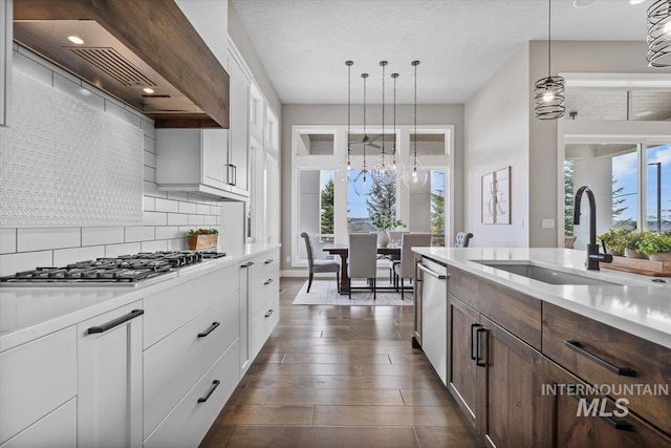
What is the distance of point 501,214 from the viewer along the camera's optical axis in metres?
5.27

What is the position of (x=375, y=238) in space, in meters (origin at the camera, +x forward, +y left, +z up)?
(4.99, -0.57, -0.21)

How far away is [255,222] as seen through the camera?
17.2ft

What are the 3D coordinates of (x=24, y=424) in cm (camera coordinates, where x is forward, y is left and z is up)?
(68, 60, -39)

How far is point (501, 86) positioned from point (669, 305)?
208 inches

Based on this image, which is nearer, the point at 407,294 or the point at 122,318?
the point at 122,318

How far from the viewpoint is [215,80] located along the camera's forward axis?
2.07 m

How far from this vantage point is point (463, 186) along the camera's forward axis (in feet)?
22.7

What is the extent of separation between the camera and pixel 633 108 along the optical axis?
4.80m

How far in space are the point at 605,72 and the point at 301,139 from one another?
4.87m

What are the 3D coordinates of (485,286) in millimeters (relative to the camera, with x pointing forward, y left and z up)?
(1548, -658, -275)

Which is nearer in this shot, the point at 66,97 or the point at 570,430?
the point at 570,430

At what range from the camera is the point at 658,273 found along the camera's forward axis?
1.29 m

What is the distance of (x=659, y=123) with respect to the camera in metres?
4.76

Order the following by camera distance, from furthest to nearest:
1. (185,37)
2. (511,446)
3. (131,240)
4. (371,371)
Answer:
(371,371)
(131,240)
(185,37)
(511,446)

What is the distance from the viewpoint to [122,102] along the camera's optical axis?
1.90 metres

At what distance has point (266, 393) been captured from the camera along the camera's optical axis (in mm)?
2201

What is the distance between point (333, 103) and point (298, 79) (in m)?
1.25

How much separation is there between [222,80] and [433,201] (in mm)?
5626

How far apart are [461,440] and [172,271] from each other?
1.59 meters

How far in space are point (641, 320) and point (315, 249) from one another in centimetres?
642

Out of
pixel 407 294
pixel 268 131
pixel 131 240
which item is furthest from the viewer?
pixel 268 131

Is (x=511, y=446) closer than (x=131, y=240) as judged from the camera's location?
Yes
